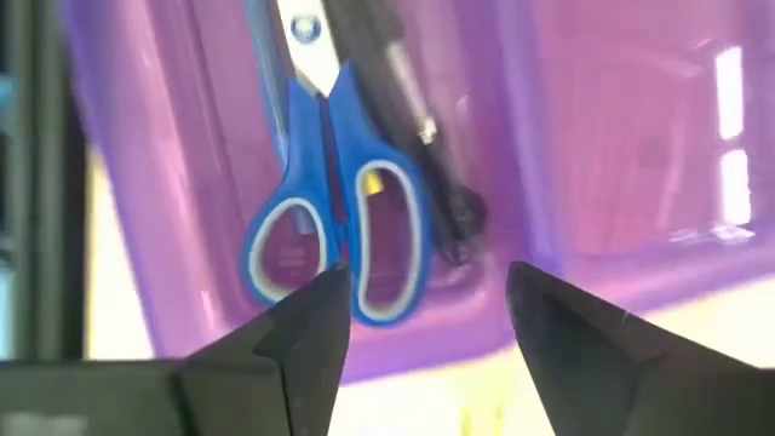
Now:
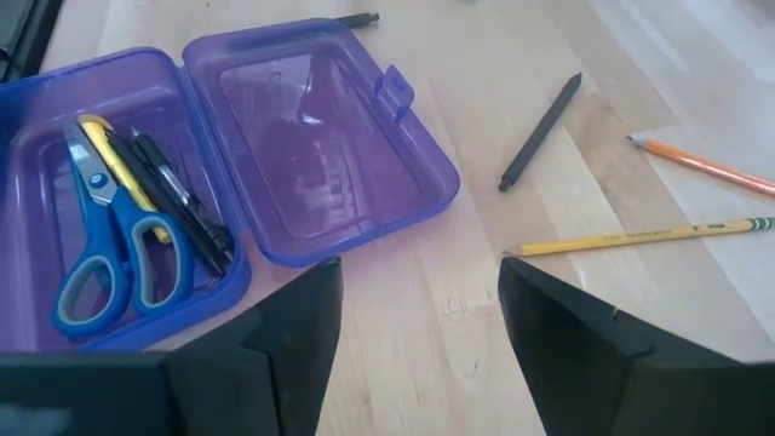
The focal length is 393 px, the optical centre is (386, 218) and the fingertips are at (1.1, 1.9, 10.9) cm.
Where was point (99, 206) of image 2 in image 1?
[305, 96]
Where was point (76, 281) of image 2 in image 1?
[268, 229]
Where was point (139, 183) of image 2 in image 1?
[358, 70]
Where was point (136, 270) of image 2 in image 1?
[356, 247]
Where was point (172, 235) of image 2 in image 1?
[408, 198]
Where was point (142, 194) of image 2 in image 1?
[362, 96]
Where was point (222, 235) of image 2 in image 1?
[473, 211]
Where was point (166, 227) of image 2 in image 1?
[402, 181]
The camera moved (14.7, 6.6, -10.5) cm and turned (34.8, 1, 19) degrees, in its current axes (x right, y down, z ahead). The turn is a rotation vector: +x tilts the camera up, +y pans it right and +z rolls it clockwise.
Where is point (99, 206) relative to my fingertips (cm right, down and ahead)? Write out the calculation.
Same point in image 1: (305, 96)
Lens distortion: small
With the camera's turn undone = (305, 96) rotated by (-34.8, -1, -19) degrees = (301, 374)
Shift in x = 301 - 99 = 202 px
Pixels from centre = 301 - 386 = -85 px
Depth = (focal length · move right - pixels from centre · move ahead) / shift = (393 · 14.7 - (-85) · (-10.5)) / 202 = (5777.1 - 892.5) / 202 = 4884.6 / 202 = 24.2 cm
Right of the camera ≈ -17.9 cm
Down from the camera ≈ -0.7 cm
From the fingertips = (right, down, depth) - fingertips = (-17.9, -0.7, 24.2) - (1.1, 1.9, 10.9) = (-19.0, -2.6, 13.3) cm
Is that point where the fingertips would close? no
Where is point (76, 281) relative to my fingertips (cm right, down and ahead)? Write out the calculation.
Same point in image 1: (268, 229)
Lens distortion: small
With the camera's turn undone = (268, 229) rotated by (-34.8, -1, -19) degrees = (287, 561)
Shift in y = 561 - 281 = 280 px
Pixels from centre = 561 - 218 = 343 px
Depth = (focal length · move down - pixels from centre · move ahead) / shift = (393 · 6.6 - 343 · (-10.5)) / 280 = (2593.8 - (-3601.5)) / 280 = 6195.3 / 280 = 22.1 cm
Right of the camera ≈ -17.7 cm
Down from the camera ≈ 3.6 cm
From the fingertips = (right, down, depth) - fingertips = (-17.7, 3.6, 22.1) - (1.1, 1.9, 10.9) = (-18.8, 1.7, 11.2) cm
Is that point where the fingertips would close? no
